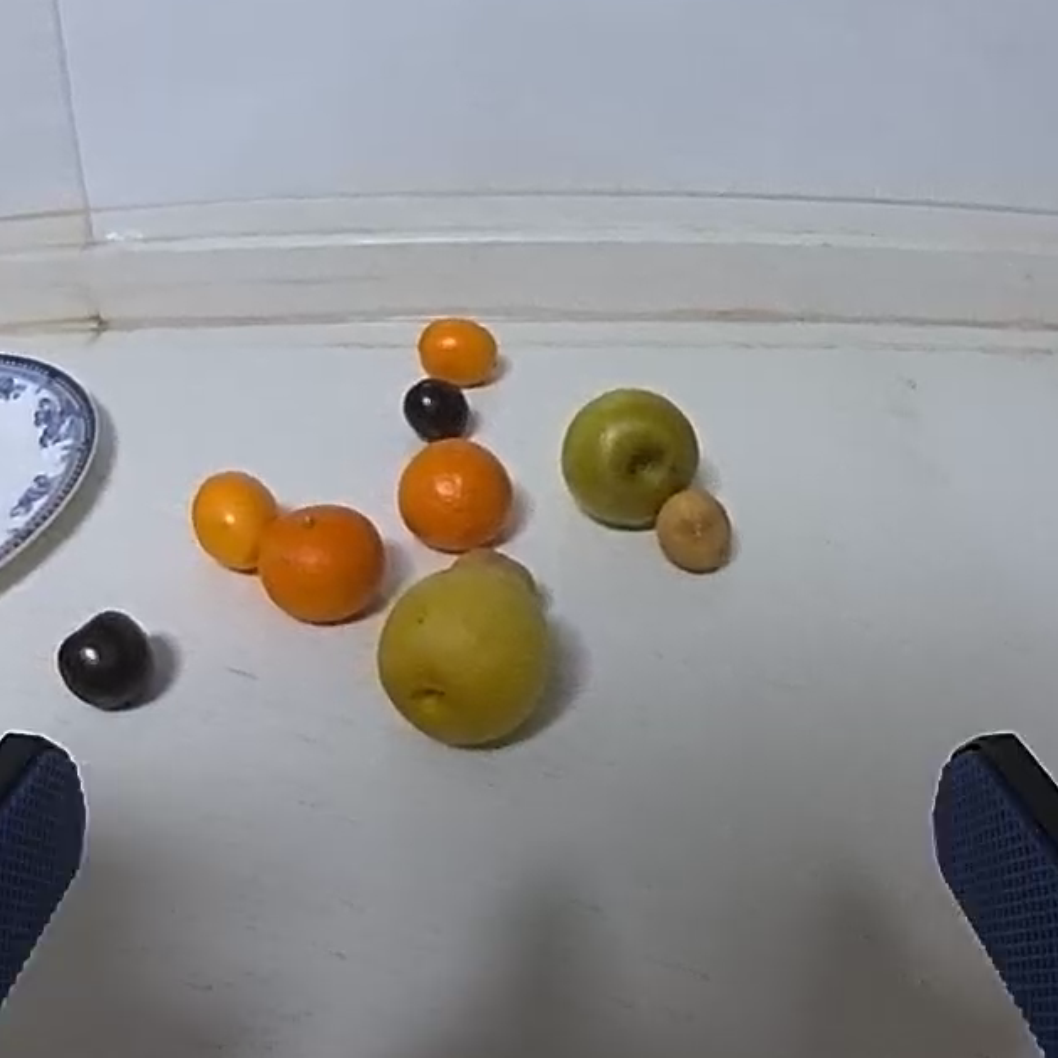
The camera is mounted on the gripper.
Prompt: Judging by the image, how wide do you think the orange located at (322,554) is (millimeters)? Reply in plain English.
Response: A gripper closing on the orange located at (322,554) needs an opening of about 41mm.

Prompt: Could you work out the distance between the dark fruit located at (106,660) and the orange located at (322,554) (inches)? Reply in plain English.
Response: The 3D distance between the dark fruit located at (106,660) and the orange located at (322,554) comes to 3.0in.

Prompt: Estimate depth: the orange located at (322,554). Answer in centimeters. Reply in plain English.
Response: The estimated depth of the orange located at (322,554) from the camera is 32.4cm.

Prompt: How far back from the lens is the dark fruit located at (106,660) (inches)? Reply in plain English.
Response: In camera coordinates, the dark fruit located at (106,660) has a depth of 11.5in.

